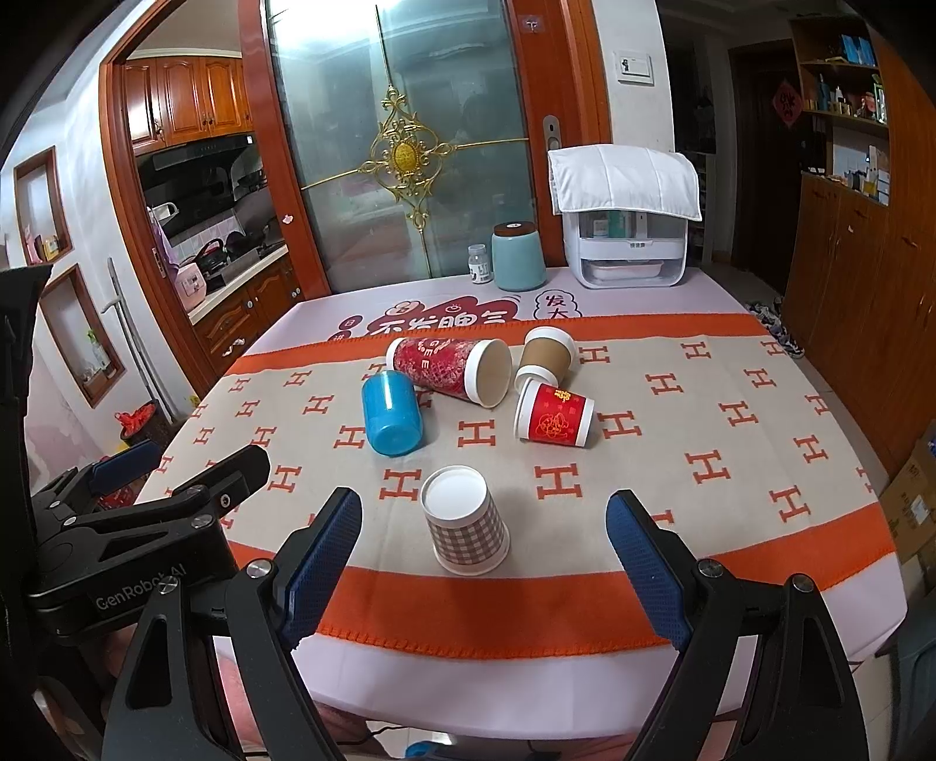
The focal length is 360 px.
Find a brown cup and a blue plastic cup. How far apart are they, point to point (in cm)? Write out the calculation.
Brown cup: pixel (543, 357), depth ~ 44.8 cm
Blue plastic cup: pixel (390, 414), depth ~ 40.9 cm
Offset across the image ~ 19.7 cm
Depth offset = 44.8 - 40.9 = 3.9 cm
Total distance = sqrt(offset across the image**2 + depth offset**2) = sqrt(19.7**2 + 3.9**2) = 20.1 cm
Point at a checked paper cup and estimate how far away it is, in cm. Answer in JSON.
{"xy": [465, 527], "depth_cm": 26.5}
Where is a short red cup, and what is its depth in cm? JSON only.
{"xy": [554, 417], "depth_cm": 37.2}
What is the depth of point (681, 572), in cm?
7.5
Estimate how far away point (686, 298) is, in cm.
64.3
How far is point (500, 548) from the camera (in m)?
0.307
